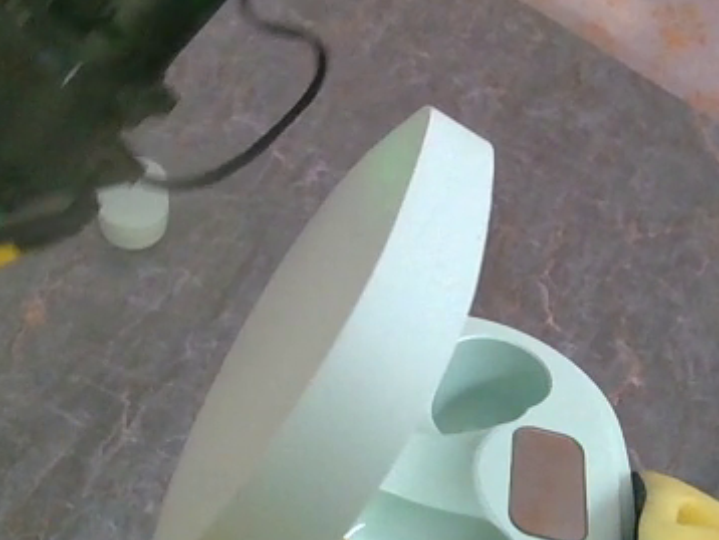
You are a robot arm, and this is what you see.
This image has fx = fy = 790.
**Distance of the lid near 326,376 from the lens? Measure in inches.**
2.2 in

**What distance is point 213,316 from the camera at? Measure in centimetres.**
46.4 cm

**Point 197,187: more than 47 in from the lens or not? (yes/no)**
no

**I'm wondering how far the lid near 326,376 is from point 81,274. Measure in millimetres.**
437 mm

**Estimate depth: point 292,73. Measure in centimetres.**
61.9 cm

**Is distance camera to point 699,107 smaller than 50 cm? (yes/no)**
no

